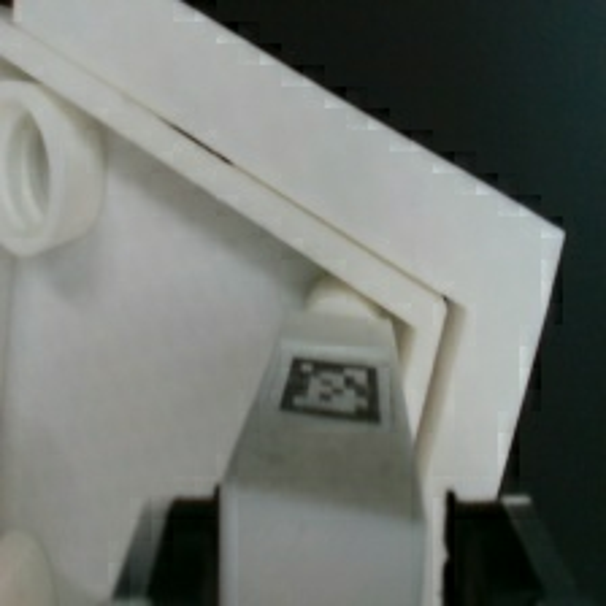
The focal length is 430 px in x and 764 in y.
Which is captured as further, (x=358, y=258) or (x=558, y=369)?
(x=558, y=369)

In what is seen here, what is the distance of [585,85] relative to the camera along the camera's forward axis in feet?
0.45

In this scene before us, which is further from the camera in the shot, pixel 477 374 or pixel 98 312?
pixel 98 312

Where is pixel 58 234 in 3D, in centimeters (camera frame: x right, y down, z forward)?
(-8.6, -1.3, 14.9)

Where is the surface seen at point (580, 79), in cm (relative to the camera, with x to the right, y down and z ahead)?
(8.7, -3.9, 13.6)

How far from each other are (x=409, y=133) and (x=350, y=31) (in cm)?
2.8

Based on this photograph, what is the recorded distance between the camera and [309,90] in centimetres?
12.2

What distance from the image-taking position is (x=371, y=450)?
75 mm

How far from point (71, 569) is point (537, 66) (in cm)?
21.4

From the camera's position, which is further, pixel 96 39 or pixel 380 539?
pixel 96 39

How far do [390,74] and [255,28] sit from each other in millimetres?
48

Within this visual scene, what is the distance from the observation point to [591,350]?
145mm

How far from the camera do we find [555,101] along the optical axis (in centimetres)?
13.8

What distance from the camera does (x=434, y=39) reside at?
5.57 inches

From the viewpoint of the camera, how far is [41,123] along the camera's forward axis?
0.14 metres

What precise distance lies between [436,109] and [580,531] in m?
0.10

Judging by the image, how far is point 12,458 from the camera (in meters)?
0.19
